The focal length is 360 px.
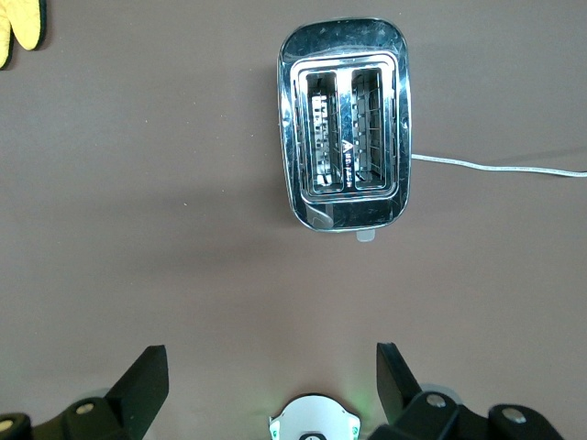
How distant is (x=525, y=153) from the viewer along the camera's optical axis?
23.21 inches

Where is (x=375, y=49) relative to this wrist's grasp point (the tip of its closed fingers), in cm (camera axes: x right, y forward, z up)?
(10.0, 23.0, 25.1)

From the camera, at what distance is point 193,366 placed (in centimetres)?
72.1

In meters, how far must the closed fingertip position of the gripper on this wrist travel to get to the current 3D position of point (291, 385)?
0.62

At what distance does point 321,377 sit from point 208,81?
1.953 ft

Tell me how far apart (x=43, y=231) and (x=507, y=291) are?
87.3 centimetres

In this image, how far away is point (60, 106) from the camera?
0.60m

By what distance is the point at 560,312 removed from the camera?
2.161 ft

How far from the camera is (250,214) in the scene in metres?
0.64

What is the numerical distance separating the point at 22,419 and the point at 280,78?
385 mm

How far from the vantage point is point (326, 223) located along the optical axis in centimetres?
45.1

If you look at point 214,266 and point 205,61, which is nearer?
point 205,61

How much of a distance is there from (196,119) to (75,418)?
1.826 feet

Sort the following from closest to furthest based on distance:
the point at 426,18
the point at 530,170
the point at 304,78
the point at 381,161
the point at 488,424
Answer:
the point at 488,424
the point at 304,78
the point at 381,161
the point at 426,18
the point at 530,170

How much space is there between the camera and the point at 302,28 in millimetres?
393

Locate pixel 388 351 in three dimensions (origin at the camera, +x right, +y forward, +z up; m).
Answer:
(0.036, 0.136, -0.050)

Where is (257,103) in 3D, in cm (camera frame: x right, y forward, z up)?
(-6.4, 58.6, 19.6)

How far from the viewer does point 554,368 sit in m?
0.69

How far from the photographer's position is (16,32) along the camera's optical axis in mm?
570

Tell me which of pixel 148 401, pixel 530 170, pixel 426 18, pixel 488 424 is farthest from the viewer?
pixel 530 170

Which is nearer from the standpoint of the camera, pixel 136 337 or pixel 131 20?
pixel 131 20

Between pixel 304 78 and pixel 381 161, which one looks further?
pixel 381 161

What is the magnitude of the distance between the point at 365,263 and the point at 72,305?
578 mm

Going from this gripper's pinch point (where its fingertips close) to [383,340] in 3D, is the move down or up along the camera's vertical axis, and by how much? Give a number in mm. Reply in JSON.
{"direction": "down", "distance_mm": 172}

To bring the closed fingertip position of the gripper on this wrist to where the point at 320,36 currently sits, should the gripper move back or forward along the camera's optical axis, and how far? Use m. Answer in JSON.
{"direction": "forward", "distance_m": 0.229}

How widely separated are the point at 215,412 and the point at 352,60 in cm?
72.4

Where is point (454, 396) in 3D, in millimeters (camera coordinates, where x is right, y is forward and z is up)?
(322, 714, -356)
